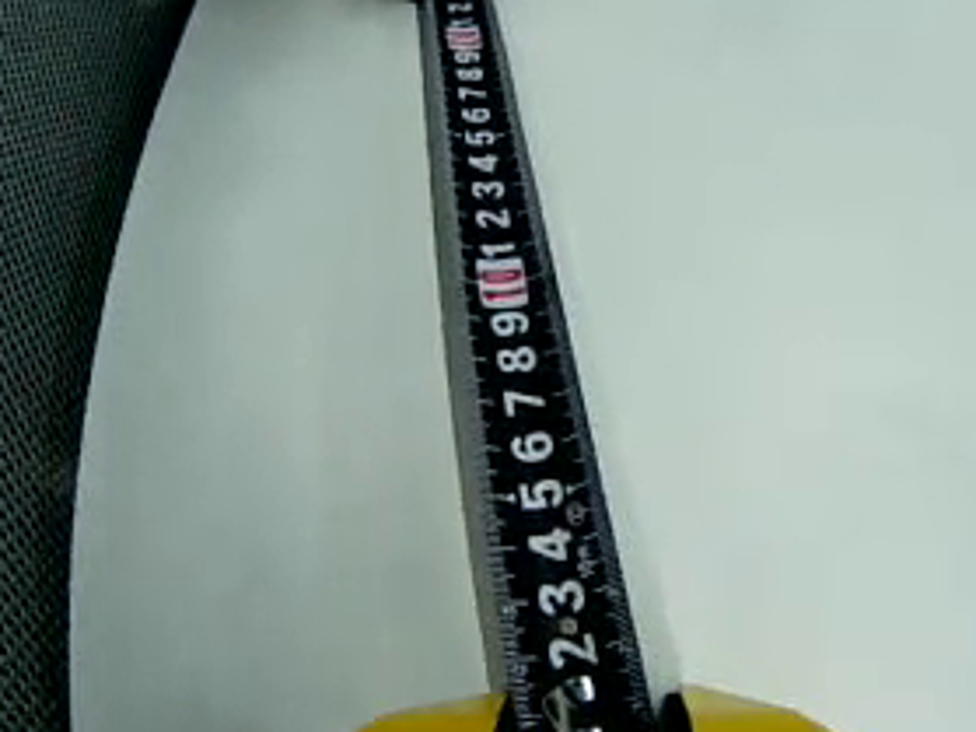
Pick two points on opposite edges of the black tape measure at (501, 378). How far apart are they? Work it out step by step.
True span ~ 2.5 cm
Edges: (455, 389), (571, 363)
Span in pixels = sqrt((571 - 455)**2 + (389 - 363)**2) = 119 px
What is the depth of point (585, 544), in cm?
13.3
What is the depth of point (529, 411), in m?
0.148
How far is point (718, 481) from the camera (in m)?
0.149
